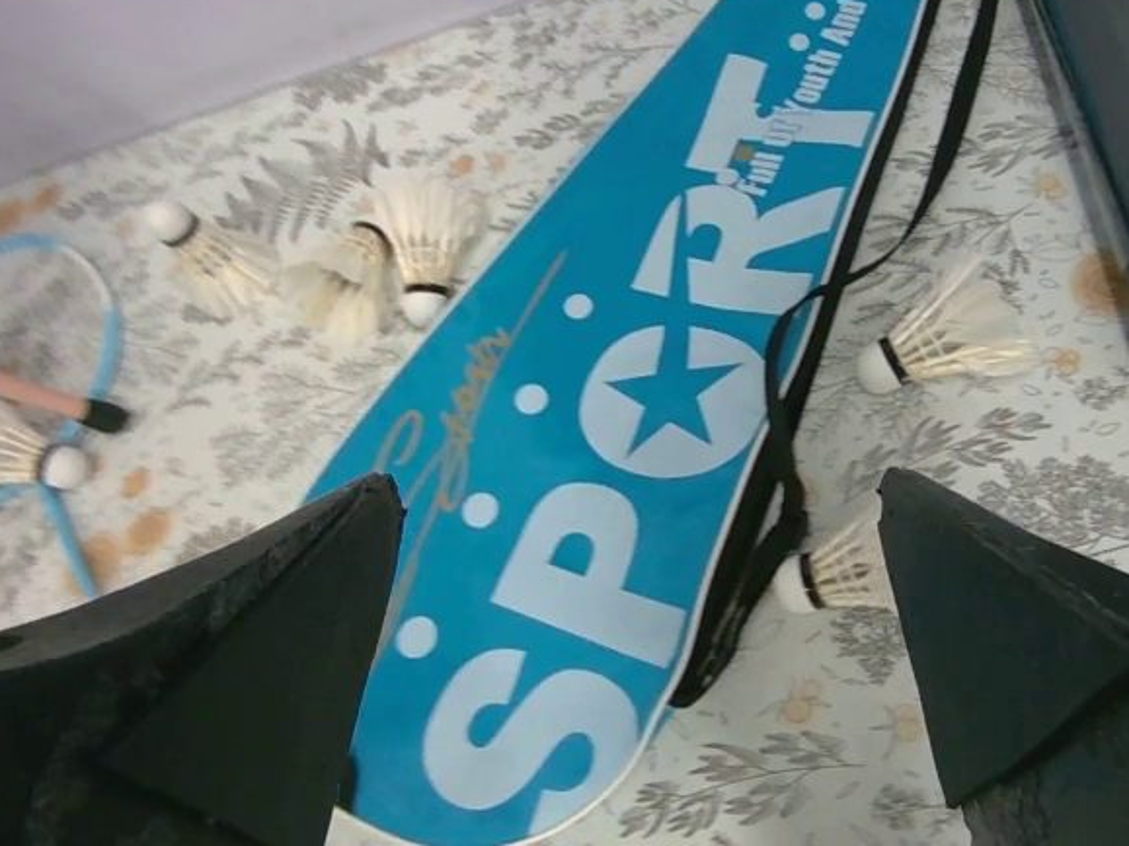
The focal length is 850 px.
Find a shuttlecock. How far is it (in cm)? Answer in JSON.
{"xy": [958, 338], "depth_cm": 39.2}
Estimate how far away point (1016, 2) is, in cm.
52.1
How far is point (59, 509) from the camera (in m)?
0.536
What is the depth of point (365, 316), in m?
0.543
